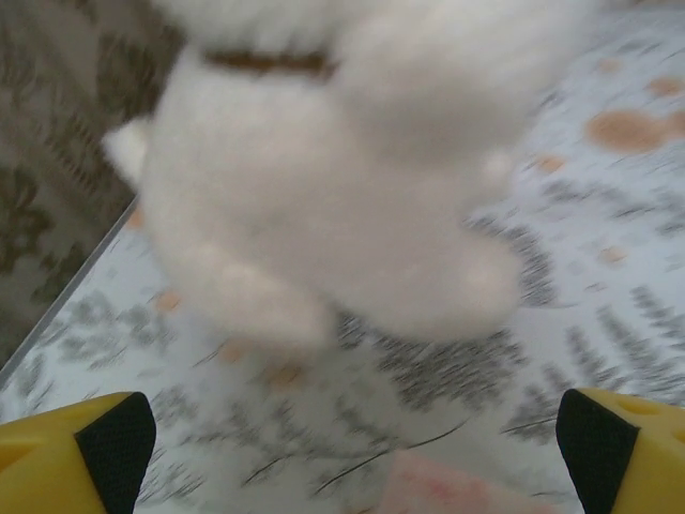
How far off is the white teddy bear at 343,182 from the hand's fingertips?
53 mm.
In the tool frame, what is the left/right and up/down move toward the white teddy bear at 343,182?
Left by 3 mm, up by 44 mm.
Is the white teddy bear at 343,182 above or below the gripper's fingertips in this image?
Above.
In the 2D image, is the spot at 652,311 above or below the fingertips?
Above.
